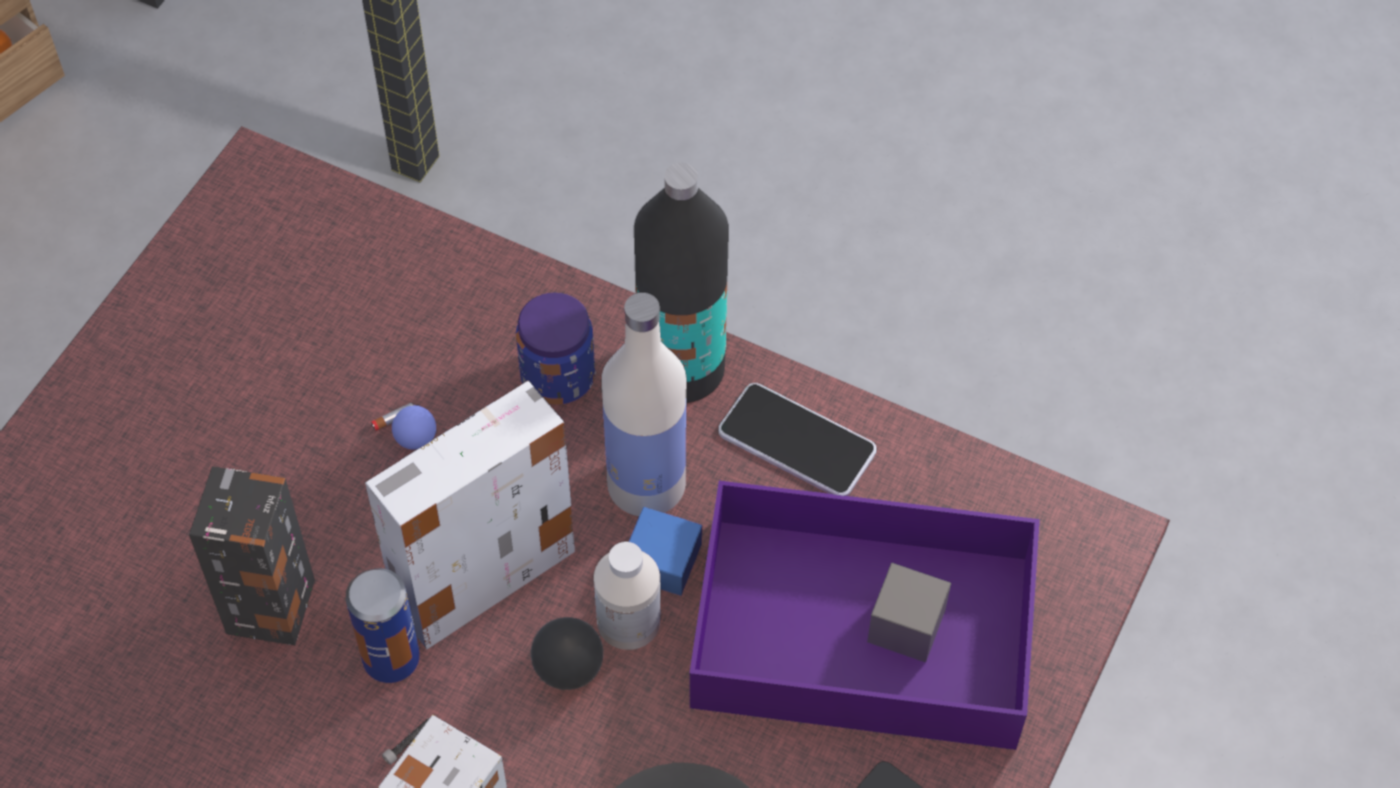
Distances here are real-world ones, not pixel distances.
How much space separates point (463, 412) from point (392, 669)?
0.988 feet

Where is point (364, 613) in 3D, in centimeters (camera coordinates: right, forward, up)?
(-29.3, 199.2, -19.2)

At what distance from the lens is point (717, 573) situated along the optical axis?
2163 millimetres

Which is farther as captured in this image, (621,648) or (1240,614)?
(1240,614)

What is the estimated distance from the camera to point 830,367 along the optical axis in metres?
3.42

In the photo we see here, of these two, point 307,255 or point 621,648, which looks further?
point 307,255

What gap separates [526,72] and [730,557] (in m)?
1.73

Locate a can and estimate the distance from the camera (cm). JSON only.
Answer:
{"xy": [383, 625], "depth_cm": 200.1}

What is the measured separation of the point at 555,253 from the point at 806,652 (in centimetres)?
152.0

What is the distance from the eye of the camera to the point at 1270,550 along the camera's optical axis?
3260mm

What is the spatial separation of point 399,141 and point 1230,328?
1.31 metres

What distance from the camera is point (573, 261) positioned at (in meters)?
3.52

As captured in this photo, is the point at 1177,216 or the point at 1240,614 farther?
the point at 1177,216

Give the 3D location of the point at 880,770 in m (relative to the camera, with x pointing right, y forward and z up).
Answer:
(0.162, 2.051, -0.339)

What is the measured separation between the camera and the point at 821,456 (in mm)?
2227

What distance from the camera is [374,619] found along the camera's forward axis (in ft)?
6.53

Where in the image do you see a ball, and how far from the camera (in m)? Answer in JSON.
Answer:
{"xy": [413, 427], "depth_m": 2.204}

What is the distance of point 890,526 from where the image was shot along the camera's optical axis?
215.5cm

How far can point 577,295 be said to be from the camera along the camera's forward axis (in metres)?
2.34
